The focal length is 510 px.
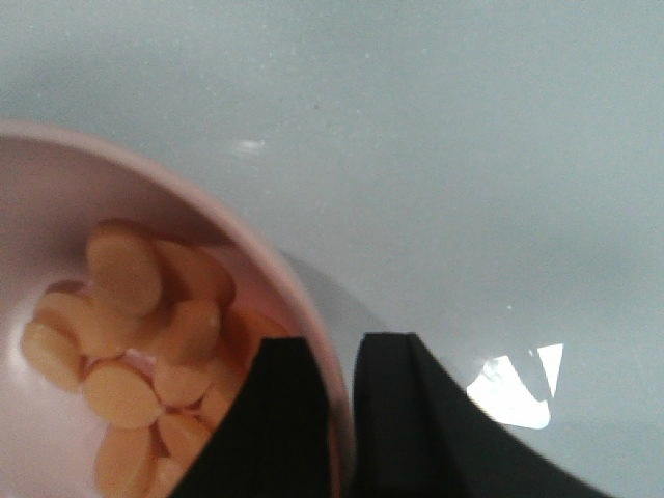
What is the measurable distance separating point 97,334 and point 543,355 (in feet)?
0.436

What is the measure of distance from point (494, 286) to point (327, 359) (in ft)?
0.225

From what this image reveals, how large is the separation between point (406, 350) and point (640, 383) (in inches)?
3.37

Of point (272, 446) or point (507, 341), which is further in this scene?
point (507, 341)

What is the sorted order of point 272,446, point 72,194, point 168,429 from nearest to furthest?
1. point 272,446
2. point 72,194
3. point 168,429

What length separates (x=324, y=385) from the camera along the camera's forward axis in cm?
9.8

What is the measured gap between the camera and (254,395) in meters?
0.095

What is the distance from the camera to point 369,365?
10.4 centimetres

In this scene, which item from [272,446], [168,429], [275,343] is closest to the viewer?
[272,446]

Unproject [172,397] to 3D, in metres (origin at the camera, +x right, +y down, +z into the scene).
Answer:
(-0.047, 0.048, 0.153)

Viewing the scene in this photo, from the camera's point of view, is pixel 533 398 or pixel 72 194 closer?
pixel 72 194

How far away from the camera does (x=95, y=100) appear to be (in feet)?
0.514

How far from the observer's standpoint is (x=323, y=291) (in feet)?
0.527

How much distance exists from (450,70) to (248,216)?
0.240 feet

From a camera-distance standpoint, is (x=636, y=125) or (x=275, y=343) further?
(x=636, y=125)

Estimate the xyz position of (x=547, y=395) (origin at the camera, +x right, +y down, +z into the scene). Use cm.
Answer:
(6.6, 4.8, 15.5)

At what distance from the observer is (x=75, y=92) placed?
15.6 cm

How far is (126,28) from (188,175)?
0.045m

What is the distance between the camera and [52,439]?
15.6 cm

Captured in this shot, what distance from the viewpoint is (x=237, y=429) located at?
0.279ft

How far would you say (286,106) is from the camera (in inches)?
5.97

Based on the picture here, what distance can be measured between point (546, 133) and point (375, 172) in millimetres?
49

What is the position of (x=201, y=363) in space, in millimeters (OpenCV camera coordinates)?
(-37, 37, 150)
